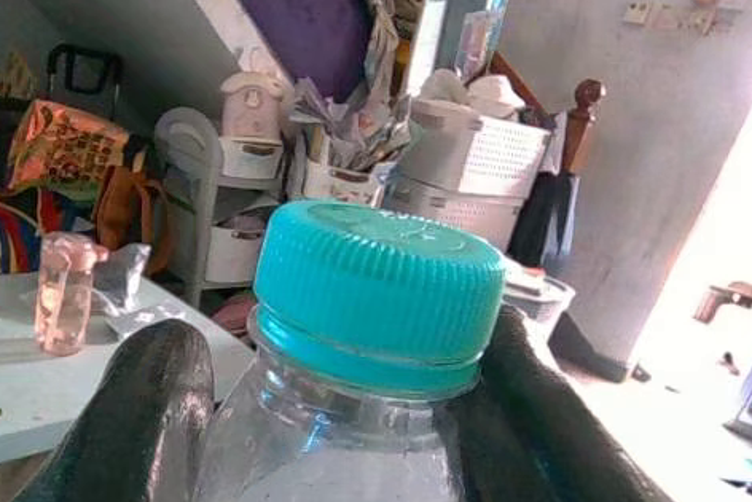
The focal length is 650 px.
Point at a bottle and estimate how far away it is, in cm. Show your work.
Pixel: (70, 255)
Opposite edges: (64, 354), (76, 235)
Apparent size = sqrt((76 - 64)^2 + (354 - 235)^2) = 120 px
True size: about 18.7 cm
Depth = focal length * true size / apparent size = 650 * 18.7 / 120 = 101.3 cm
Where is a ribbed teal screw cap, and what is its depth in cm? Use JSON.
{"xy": [379, 300], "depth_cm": 7.0}
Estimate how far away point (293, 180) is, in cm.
159.4
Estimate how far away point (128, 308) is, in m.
1.171
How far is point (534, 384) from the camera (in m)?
0.079
